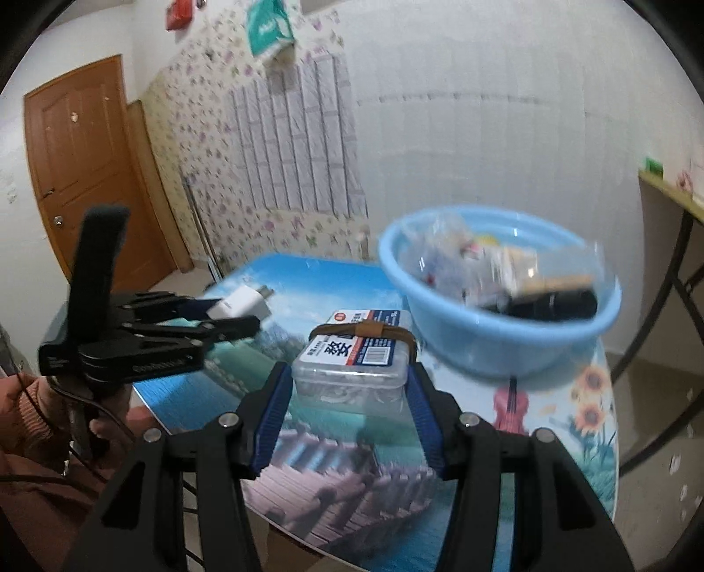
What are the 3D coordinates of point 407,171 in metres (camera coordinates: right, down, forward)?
(0.179, -0.387, 0.752)

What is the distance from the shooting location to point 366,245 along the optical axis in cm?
99.5

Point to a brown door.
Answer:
(83, 167)

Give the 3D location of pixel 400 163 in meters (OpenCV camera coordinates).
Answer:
(0.159, -0.412, 0.747)

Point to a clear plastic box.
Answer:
[352,365]

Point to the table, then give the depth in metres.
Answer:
(307, 281), 0.406 metres

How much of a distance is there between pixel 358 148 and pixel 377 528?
91.0 centimetres

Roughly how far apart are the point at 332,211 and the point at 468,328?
0.913 m

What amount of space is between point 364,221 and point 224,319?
0.830 m

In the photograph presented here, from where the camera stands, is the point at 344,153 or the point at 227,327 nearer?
the point at 227,327

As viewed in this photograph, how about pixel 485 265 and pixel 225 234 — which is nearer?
pixel 485 265

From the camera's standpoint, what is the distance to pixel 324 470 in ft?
0.564

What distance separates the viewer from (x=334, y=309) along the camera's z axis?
34.0cm

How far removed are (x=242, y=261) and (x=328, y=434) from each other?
1469 millimetres

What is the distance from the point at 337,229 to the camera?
102.9 centimetres

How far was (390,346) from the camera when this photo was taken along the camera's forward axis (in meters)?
0.132

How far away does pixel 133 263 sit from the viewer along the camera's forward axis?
1.540 metres

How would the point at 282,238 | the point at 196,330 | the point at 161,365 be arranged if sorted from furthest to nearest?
the point at 282,238, the point at 196,330, the point at 161,365

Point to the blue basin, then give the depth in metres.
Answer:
(484,343), 0.176 metres

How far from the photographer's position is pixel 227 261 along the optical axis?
159.6 cm

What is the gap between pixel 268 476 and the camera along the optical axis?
169 millimetres
